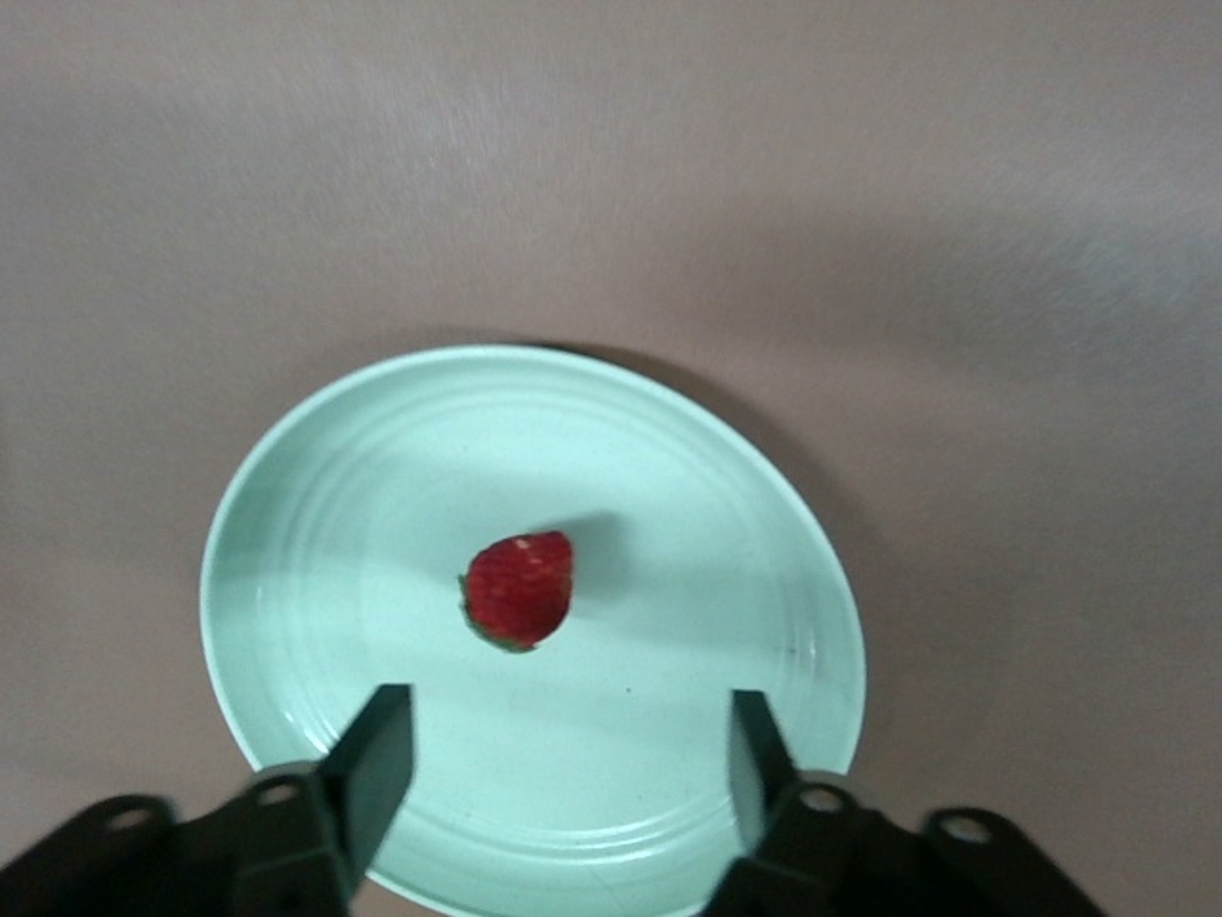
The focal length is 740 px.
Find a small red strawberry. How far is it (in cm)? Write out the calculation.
Location: (520, 581)
Endpoints: (516, 537), (516, 650)
Size in pixels = 650 - 537 = 113 px
True size ≈ 3.1 cm
Distance from the camera = focal length · true size / size in pixels = 740 · 3.1 / 113 = 20.3 cm
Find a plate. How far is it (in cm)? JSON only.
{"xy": [569, 791], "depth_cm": 25.4}
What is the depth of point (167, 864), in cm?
10.1
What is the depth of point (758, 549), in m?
0.21
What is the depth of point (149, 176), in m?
0.21
